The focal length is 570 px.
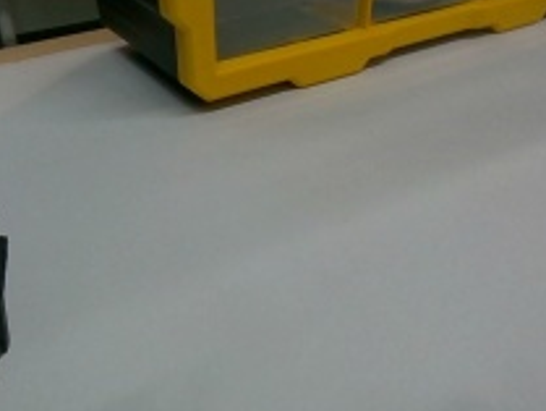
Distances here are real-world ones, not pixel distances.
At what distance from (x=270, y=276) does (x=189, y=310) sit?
0.116ft

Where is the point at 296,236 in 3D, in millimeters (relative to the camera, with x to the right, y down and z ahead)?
(10, 13, 241)

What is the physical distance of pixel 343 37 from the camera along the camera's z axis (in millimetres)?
375

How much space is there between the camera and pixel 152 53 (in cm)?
34.9

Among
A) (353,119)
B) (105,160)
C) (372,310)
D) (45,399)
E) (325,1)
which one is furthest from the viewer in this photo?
(325,1)

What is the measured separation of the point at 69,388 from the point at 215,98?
0.202 meters

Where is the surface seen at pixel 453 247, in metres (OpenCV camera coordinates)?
(0.073, 0.017, 0.238)

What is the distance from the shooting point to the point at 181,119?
0.333 m

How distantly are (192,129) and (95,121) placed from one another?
0.193ft

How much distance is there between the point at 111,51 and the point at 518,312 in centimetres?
33.9

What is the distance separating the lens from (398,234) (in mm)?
245

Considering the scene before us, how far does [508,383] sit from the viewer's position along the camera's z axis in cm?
18.2

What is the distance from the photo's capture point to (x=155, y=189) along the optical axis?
0.270m

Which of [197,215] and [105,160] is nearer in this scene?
[197,215]

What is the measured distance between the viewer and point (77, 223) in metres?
0.246

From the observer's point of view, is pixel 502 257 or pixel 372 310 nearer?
pixel 372 310

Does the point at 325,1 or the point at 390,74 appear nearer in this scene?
the point at 325,1

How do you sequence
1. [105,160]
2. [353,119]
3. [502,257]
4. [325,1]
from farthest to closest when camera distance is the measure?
1. [325,1]
2. [353,119]
3. [105,160]
4. [502,257]

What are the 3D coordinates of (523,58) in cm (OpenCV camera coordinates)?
(17.4, -10.2, 41.3)

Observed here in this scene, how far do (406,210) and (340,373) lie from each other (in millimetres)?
99

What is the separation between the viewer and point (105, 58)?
411mm

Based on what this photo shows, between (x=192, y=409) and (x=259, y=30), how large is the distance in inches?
9.63

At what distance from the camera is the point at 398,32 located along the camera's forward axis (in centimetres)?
39.5
